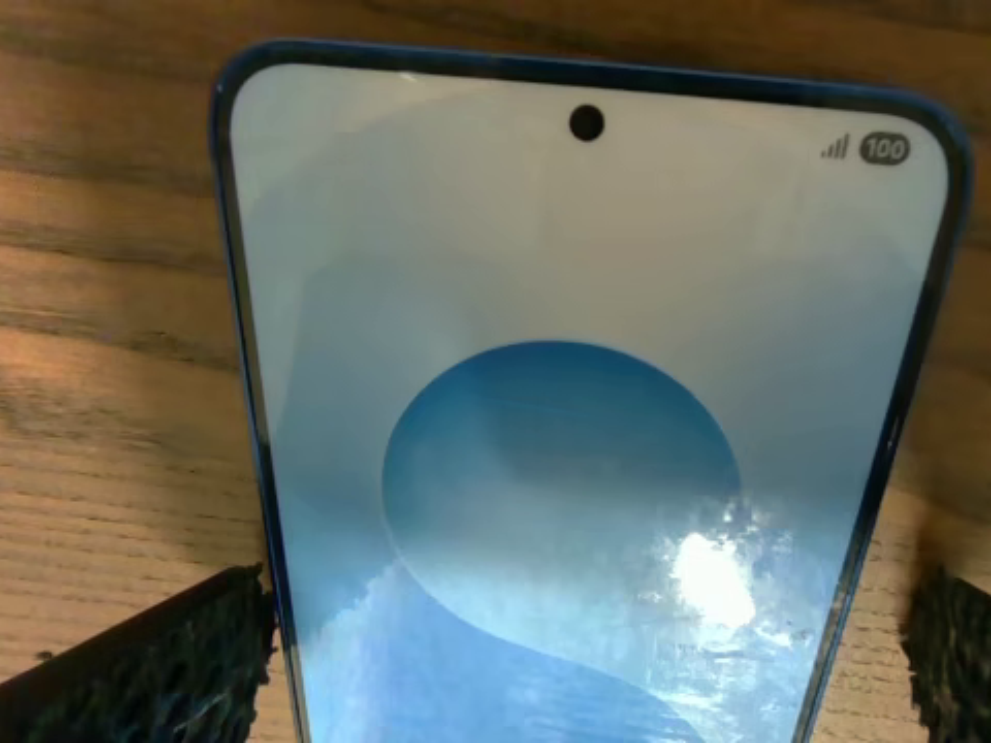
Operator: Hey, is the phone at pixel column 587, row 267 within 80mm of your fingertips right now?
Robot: Yes
